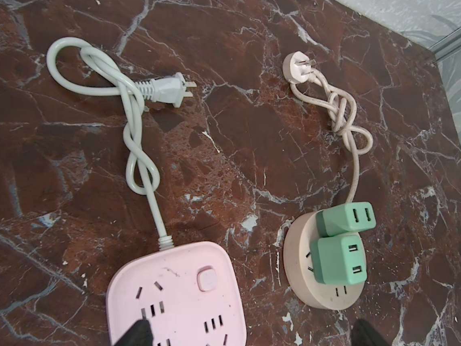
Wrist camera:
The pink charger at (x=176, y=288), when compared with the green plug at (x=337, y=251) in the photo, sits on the left.
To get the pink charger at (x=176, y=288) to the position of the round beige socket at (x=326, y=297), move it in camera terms 5.3 inches right, 1.4 inches down and 2.9 inches forward.
